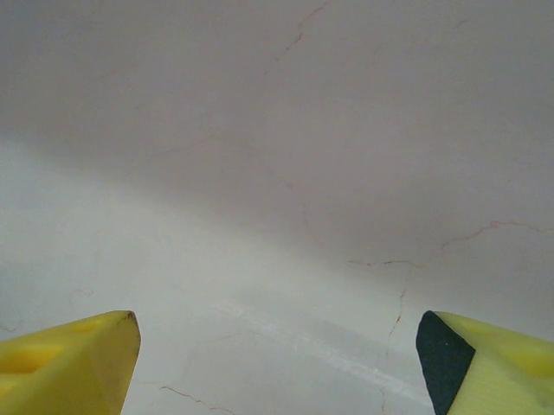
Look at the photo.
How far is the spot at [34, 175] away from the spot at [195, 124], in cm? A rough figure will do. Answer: 20 cm
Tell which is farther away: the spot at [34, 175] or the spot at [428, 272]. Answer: the spot at [34, 175]
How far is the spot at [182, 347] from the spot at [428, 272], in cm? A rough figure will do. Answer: 19 cm
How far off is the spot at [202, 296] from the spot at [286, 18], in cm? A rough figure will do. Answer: 21 cm
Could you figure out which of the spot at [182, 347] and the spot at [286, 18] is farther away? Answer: the spot at [182, 347]
